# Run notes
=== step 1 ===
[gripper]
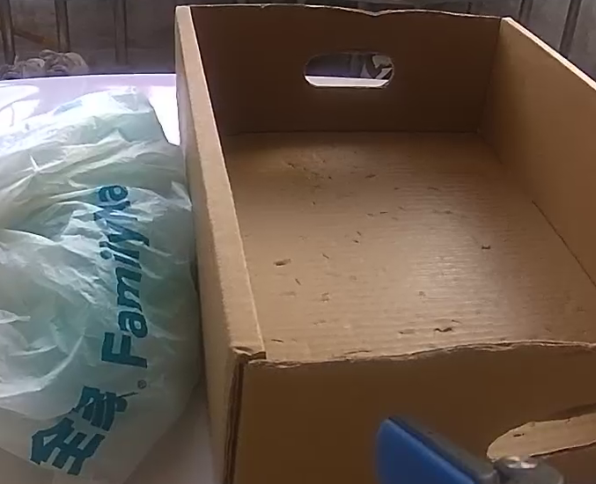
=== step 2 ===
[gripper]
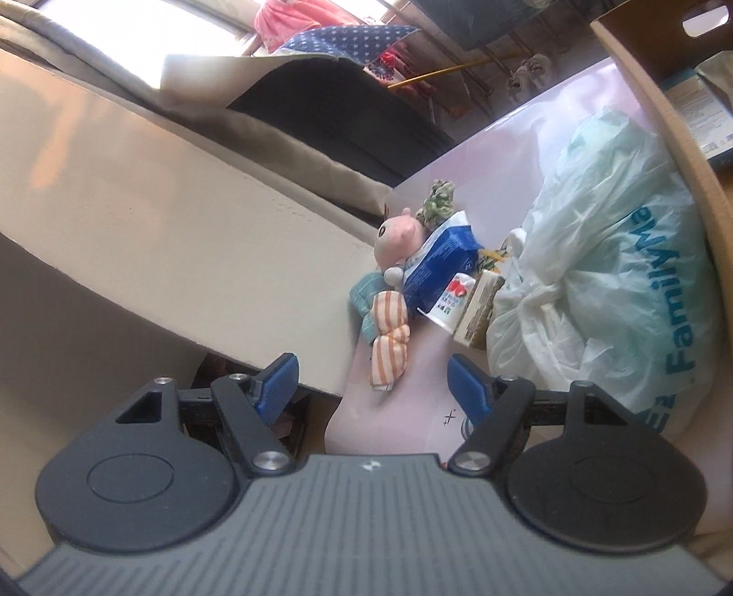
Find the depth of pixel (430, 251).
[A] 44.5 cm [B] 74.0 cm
[A]
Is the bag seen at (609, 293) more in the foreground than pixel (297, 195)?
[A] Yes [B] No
[A]
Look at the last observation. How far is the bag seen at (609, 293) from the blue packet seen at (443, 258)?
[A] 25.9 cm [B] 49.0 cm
[A]
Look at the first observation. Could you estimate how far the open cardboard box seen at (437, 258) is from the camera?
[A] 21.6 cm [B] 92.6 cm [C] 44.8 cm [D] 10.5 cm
[C]
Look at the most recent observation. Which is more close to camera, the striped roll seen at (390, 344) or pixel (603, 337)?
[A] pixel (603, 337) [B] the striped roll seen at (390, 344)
[A]
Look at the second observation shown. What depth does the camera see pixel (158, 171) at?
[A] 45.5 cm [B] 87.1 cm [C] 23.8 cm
[A]
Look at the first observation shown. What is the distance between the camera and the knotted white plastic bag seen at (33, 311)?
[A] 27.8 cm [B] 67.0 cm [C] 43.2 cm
[A]
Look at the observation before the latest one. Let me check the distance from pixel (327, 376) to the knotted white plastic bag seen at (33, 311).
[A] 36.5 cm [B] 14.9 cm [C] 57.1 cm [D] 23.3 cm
[B]
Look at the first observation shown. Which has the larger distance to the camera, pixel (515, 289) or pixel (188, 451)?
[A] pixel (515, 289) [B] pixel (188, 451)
[A]
